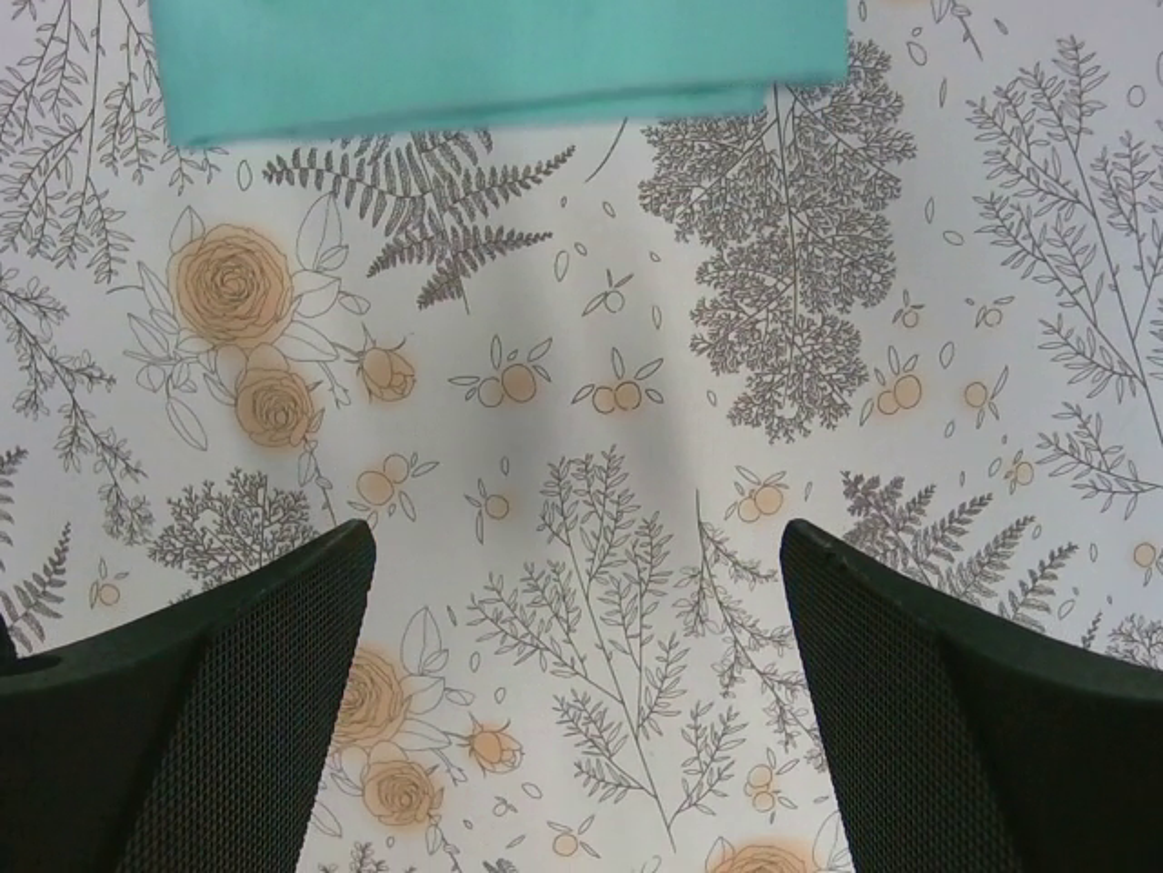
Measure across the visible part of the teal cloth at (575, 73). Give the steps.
Physical size ~ 21.6 cm
Edges: (160, 73), (844, 73)
Size in pixels = 844 - 160 = 684 px
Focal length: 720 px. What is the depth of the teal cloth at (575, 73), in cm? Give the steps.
Depth = focal length * physical size / size in pixels = 720 * 21.6 / 684 = 22.7 cm
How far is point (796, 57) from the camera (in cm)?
22.5
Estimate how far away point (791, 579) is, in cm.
14.4
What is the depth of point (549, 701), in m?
0.257
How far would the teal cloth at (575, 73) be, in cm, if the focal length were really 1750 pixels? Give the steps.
Depth = focal length * physical size / size in pixels = 1750 * 21.6 / 684 = 55.3 cm
